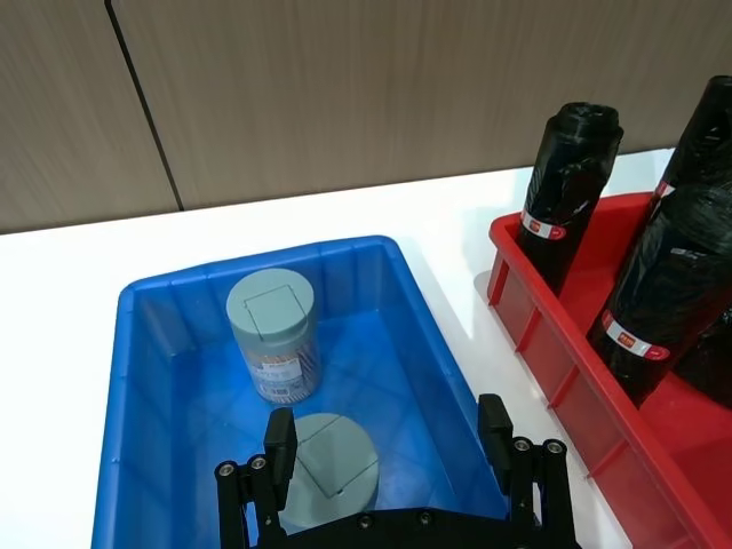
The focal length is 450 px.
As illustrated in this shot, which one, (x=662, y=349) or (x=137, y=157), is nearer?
(x=662, y=349)

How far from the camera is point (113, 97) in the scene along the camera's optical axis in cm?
36.3

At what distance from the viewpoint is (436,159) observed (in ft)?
1.58

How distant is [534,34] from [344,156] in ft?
0.68

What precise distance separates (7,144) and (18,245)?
9.3 cm

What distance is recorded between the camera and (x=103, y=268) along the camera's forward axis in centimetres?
38.9

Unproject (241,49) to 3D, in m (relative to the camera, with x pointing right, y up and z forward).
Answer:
(-0.102, 0.178, 0.362)

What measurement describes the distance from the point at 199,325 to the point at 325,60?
0.797 ft

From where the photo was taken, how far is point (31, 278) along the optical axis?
14.94 inches

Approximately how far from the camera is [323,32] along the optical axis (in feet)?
1.21

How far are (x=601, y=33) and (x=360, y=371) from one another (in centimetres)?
38.8

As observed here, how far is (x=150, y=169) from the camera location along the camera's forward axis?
413 mm

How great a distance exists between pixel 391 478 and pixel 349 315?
0.403 ft

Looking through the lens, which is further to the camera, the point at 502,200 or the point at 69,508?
the point at 502,200

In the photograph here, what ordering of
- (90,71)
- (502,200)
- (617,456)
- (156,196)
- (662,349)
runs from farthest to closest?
(502,200)
(156,196)
(90,71)
(617,456)
(662,349)

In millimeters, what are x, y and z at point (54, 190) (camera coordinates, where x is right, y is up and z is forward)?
(-284, 72, 404)

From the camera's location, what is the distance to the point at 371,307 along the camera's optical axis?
345mm

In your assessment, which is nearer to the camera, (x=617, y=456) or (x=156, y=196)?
(x=617, y=456)

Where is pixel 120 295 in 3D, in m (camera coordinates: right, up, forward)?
(-0.148, -0.016, 0.269)

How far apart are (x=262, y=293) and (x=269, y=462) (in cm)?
11.2

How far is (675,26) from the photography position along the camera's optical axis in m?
0.44

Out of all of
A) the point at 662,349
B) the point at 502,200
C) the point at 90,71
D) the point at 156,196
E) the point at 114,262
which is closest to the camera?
the point at 662,349

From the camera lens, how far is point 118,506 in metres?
0.19
